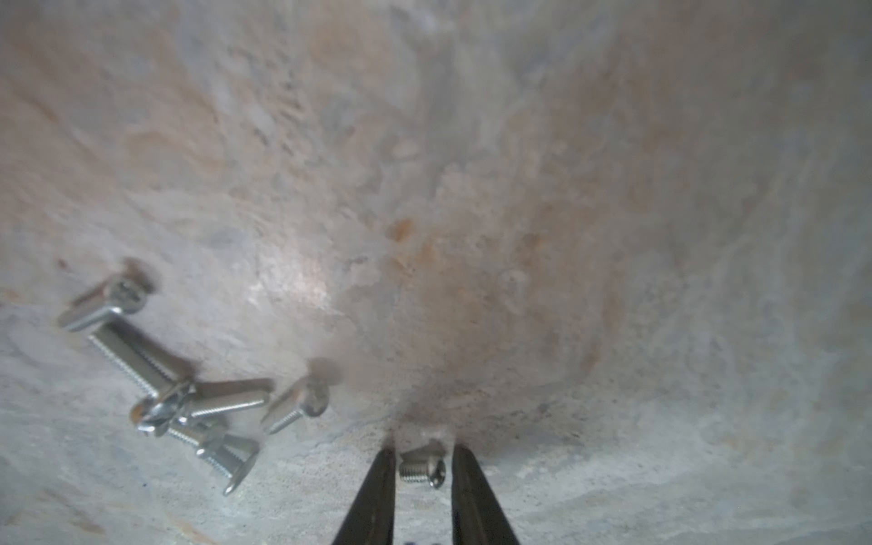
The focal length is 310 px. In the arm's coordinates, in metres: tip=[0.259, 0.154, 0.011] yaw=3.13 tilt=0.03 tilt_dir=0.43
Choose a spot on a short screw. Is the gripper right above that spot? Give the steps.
Short screw: pixel (422, 470)
Where the gripper would land: (425, 463)
Gap right in the picture: about -0.001 m
Gap up in the picture: about -0.001 m
Picture right, in the arm's axes = (cos(yaw), sin(yaw)) = (cos(3.13), sin(3.13)) = (-1.000, 0.012)
Picture up, in the arm's axes = (-sin(yaw), cos(yaw)) = (-0.012, -1.000)
Move = gap right * picture right + gap up * picture up = -0.001 * (-1.000, 0.012) + (-0.001) * (-0.012, -1.000) = (0.001, 0.001) m
Target = tip + move = (0.259, 0.154) + (0.001, 0.001) = (0.260, 0.155) m
Distance to move = sqrt(0.001^2 + 0.001^2) = 0.001 m
Lined up (within 0.02 m)? 0.001 < 0.02, so yes
